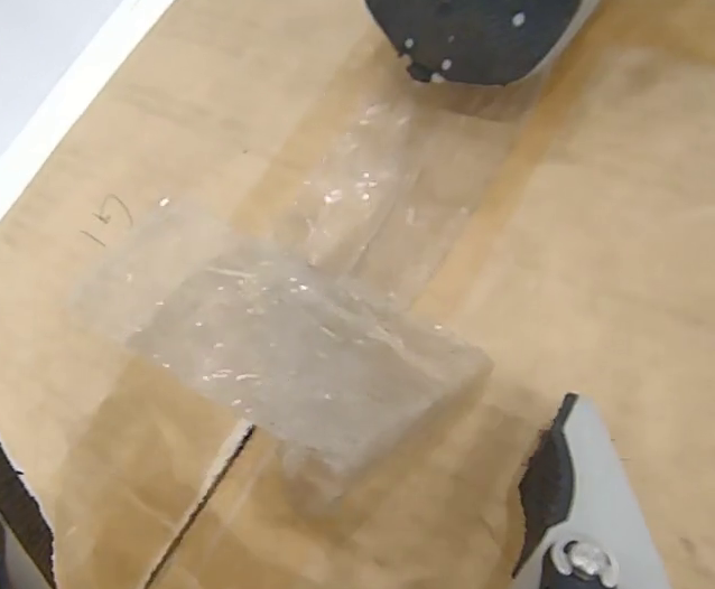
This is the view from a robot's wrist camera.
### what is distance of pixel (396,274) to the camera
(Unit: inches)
5.8in or so.

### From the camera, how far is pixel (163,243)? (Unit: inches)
Maybe 6.5in.

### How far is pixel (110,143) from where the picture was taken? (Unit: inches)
Roughly 7.4in.

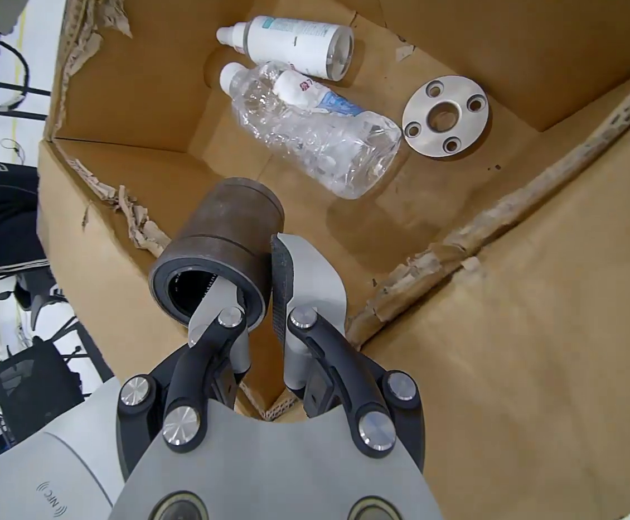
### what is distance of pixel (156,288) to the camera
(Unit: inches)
4.3in or so.

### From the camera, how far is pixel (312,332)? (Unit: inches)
Maybe 3.3in.

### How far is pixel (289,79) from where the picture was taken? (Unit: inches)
Roughly 8.4in.

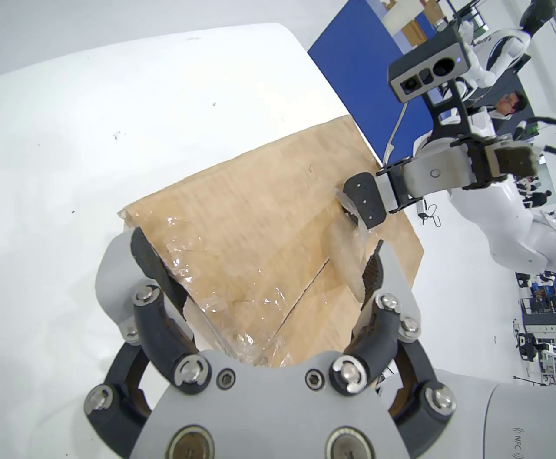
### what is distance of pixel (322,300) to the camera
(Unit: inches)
7.0in or so.

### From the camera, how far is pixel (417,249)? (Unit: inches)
Maybe 11.6in.

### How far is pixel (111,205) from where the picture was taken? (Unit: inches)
Roughly 9.5in.

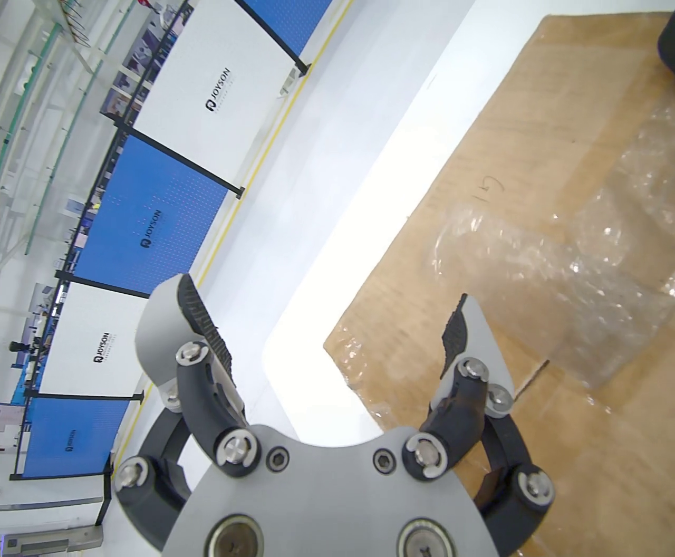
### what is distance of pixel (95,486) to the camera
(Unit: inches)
121.1in or so.

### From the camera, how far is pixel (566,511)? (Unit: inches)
Maybe 3.7in.

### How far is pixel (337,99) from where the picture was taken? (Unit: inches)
Roughly 76.7in.

